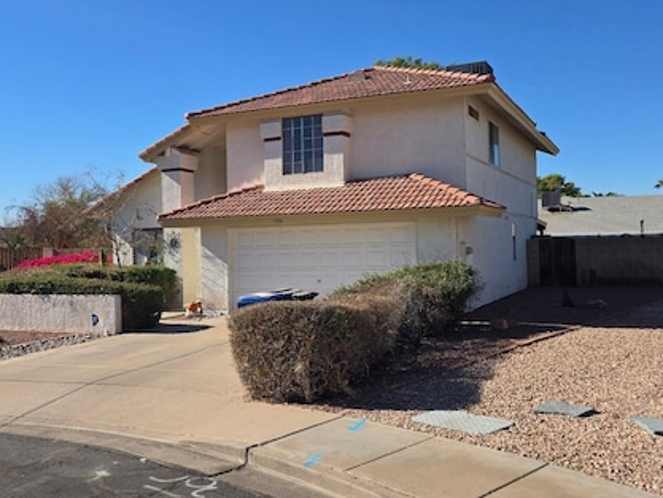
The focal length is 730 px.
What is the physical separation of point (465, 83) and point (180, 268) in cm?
1009

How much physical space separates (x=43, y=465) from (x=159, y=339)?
7885mm

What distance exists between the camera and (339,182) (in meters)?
18.5

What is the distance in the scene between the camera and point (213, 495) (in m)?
5.91

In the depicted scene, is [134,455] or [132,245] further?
[132,245]

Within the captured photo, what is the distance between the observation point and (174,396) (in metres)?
9.44

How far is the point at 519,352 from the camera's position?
11.7 m

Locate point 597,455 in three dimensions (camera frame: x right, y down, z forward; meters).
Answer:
(2.31, 1.80, 6.45)

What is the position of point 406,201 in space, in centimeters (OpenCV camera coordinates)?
(167, -108, 1638)

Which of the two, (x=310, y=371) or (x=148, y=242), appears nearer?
(x=310, y=371)

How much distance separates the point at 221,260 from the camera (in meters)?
19.0

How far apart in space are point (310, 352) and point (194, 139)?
14457mm

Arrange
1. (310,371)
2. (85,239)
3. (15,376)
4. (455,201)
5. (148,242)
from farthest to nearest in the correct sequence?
(85,239)
(148,242)
(455,201)
(15,376)
(310,371)

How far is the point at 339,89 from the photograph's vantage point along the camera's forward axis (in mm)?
19296

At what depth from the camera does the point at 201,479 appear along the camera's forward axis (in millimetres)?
6335

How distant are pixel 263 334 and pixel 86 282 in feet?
27.8

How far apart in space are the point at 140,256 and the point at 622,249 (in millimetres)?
16442

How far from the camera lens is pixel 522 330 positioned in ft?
47.3

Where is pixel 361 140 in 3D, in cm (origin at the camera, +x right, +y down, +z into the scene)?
(78, -279, 1873)

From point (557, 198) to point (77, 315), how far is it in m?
37.4

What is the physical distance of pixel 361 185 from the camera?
1804cm

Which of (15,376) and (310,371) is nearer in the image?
(310,371)

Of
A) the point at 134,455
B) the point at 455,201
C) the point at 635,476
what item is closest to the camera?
the point at 635,476
